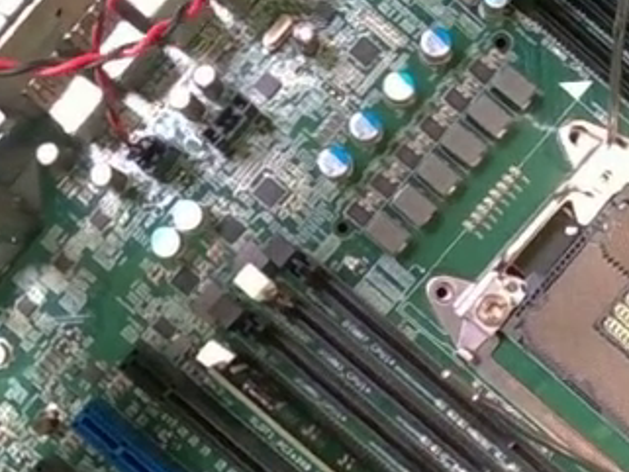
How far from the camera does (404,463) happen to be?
8.09 inches

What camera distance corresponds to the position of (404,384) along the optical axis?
0.209 metres

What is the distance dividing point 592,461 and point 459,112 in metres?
0.103

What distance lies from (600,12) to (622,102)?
0.025 metres

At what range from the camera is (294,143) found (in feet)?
0.714

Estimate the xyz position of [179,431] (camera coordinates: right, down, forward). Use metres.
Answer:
(-0.037, 0.055, 0.217)

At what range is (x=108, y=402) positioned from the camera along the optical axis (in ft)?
0.722

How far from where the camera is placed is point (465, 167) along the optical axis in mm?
210

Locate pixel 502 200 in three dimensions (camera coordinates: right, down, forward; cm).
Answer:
(5.2, -1.0, 21.0)

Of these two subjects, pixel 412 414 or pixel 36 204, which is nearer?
pixel 412 414

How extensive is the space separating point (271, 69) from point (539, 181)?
0.080 metres

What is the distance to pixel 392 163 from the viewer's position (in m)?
0.214

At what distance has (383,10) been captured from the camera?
0.217 m

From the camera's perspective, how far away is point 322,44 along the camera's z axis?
218mm

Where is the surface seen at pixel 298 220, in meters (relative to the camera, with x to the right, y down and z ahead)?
(-0.004, -0.004, 0.216)

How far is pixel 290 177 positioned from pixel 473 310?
0.062 m

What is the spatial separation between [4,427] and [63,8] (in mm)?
115

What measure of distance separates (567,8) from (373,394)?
0.389 ft

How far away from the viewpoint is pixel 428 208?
205 millimetres
